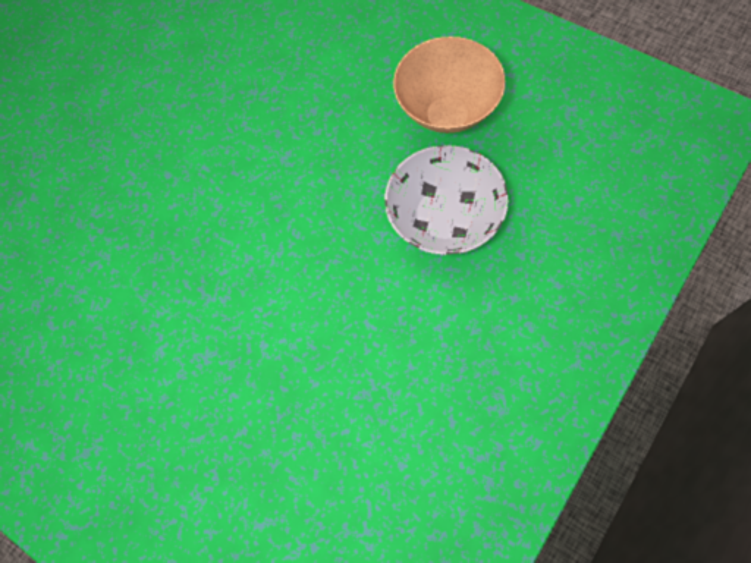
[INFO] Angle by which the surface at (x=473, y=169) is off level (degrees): 49°
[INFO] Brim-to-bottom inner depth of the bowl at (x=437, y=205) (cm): 4 centimeters
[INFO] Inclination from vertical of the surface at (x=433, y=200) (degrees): 88°
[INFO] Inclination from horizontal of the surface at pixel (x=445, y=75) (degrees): 54°
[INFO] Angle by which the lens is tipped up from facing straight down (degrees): 21°
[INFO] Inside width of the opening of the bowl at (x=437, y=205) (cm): 15 centimeters
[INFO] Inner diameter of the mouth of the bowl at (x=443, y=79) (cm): 15 centimeters
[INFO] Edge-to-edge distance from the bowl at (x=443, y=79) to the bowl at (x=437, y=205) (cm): 2 centimeters
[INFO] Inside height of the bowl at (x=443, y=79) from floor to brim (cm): 7 centimeters
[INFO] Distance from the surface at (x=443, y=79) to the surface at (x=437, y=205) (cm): 19 centimeters
